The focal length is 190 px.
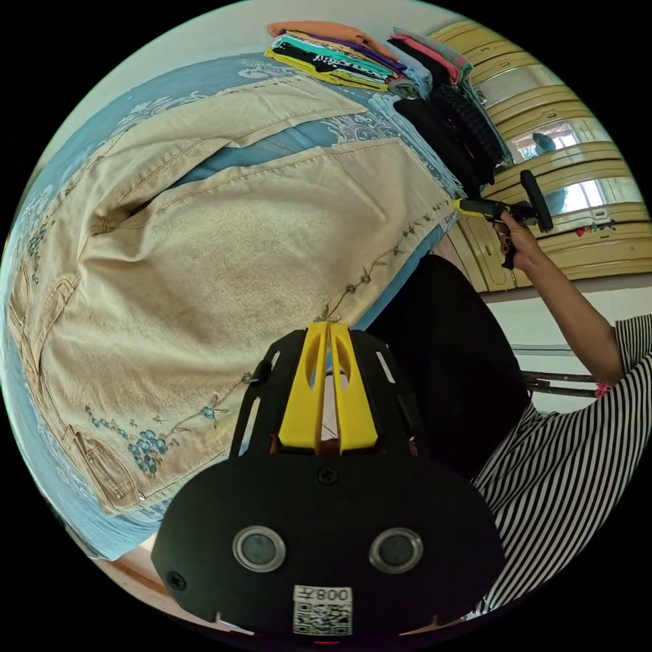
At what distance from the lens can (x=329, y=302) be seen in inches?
9.53

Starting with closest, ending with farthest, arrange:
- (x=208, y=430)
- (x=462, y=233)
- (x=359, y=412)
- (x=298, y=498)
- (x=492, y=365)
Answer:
(x=298, y=498) < (x=359, y=412) < (x=208, y=430) < (x=492, y=365) < (x=462, y=233)

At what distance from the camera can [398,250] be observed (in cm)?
29.6

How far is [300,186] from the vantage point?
246mm

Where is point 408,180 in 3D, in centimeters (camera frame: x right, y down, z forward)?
(18.6, -35.8, 34.6)

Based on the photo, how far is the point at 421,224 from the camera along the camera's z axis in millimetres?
333

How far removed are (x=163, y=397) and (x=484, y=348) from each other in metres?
0.489

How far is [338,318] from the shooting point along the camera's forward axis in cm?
24.3

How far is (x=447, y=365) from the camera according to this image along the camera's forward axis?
0.285m

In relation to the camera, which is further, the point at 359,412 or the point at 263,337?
the point at 263,337

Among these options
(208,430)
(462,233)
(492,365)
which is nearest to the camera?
(208,430)

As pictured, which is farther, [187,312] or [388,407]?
[187,312]

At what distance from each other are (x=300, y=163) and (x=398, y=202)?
20.1 cm

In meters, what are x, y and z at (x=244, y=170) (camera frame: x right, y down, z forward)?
(-0.131, -0.247, 0.213)

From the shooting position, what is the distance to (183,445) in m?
0.178

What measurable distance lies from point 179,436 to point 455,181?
897mm

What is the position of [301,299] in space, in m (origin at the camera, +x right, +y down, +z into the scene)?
(-0.035, -0.041, 0.232)

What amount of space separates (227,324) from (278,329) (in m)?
0.063

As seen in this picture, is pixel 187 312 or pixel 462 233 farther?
pixel 462 233

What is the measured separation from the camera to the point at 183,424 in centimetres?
18.1

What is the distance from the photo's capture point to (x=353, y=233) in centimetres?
26.8

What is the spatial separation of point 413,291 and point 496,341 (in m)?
0.184
